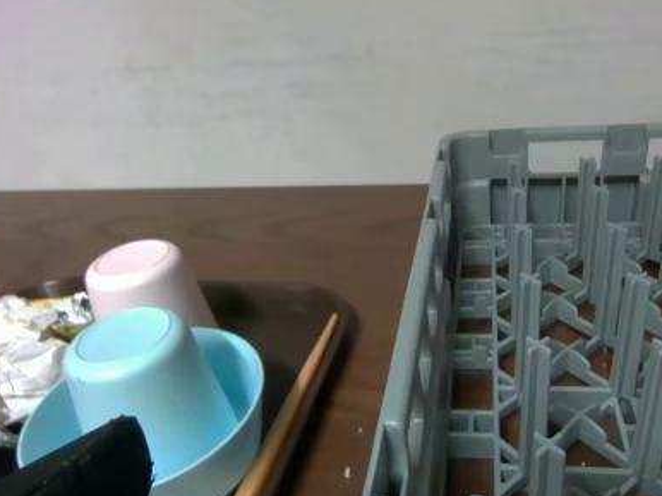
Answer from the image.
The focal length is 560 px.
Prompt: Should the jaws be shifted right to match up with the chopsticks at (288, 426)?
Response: No.

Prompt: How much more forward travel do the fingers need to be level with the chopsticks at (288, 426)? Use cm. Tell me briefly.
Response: Approximately 16.5 centimetres.

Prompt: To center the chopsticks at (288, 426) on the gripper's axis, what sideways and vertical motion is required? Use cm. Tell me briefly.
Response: You'd move 6.8 centimetres left and 13.6 centimetres down.

